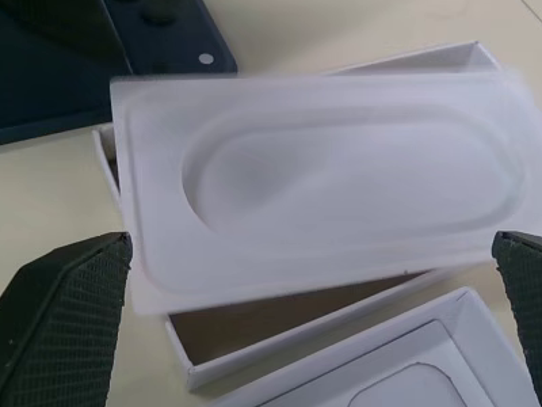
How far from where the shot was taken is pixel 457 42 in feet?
0.858

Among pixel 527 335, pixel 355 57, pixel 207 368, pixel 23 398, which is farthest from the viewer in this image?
pixel 355 57

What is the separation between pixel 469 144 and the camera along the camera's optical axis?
0.195 m

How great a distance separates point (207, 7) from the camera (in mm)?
253

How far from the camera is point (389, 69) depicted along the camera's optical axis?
234 millimetres

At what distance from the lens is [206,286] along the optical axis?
147 millimetres

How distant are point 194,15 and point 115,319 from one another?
0.182 m

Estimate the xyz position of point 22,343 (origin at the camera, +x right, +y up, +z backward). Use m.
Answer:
(-0.029, -0.016, -0.062)

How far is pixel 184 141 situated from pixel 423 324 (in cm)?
9.4

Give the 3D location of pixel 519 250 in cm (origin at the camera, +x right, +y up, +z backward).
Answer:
(4.4, -0.8, -9.3)

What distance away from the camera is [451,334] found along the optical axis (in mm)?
170

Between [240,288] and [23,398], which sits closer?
[23,398]

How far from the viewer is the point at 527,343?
0.089 m

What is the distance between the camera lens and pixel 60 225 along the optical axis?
0.580ft

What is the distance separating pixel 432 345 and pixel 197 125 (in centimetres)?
10.1

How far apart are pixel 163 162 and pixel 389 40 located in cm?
14.7

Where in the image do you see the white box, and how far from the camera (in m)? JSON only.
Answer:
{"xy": [287, 324], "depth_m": 0.167}

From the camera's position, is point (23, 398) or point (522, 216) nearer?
point (23, 398)
